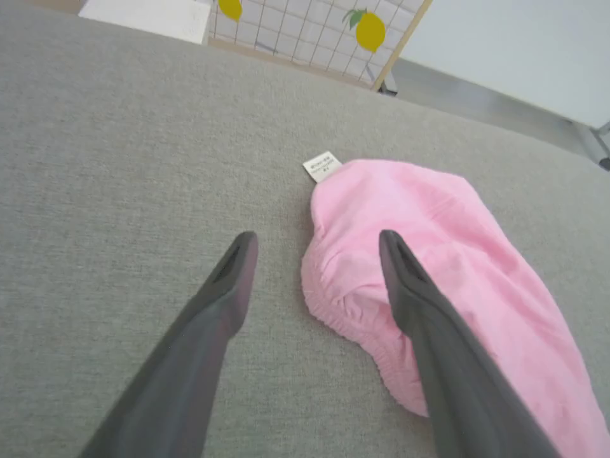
How far off is the point at (2, 428) from the garment at (474, 267) (cm)? Format: JSON

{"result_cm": 25.7}

What's the distance to the garment at (474, 267) from the camera position (cm)? Format: JSON

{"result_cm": 20.3}

does the point at (141, 49) exceed 10 centimeters in distance from the camera
Format: JSON

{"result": true}

Please estimate how far the point at (315, 371) lies from the point at (141, 49). Give it in cm. Format: JSON

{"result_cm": 28.1}

Is the point at (320, 283) farther from the camera than the point at (518, 105), or is it the other way around? Format: JSON

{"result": "point at (518, 105)"}

